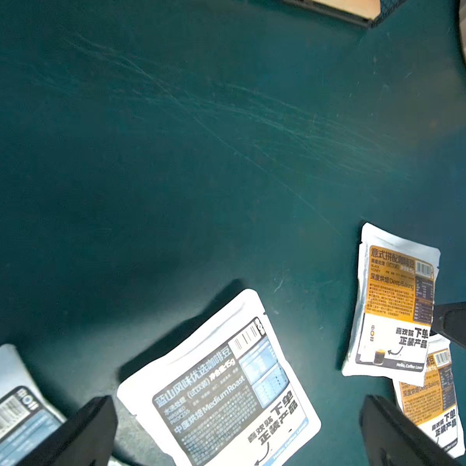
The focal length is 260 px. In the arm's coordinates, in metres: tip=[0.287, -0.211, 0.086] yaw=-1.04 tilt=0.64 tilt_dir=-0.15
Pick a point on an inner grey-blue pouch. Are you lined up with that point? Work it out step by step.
Inner grey-blue pouch: at (221, 388)
Where the gripper would land if lowered straight down: (190, 331)
Gap right in the picture: about 0.020 m
Gap up in the picture: about -0.036 m
Picture right, in the arm's axes = (cos(yaw), sin(yaw)) = (cos(-1.04), sin(-1.04)) = (0.506, -0.862)
Picture up, in the arm's axes = (-sin(yaw), cos(yaw)) = (0.862, 0.506)
Move = gap right * picture right + gap up * picture up = 0.020 * (0.506, -0.862) + (-0.036) * (0.862, 0.506) = (-0.021, -0.035) m
Target = tip + move = (0.287, -0.211) + (-0.021, -0.035) = (0.266, -0.246) m
Distance to move = sqrt((-0.021)^2 + (-0.035)^2) = 0.041 m
Lined up (within 0.02 m)? 0.041 >= 0.02, so no
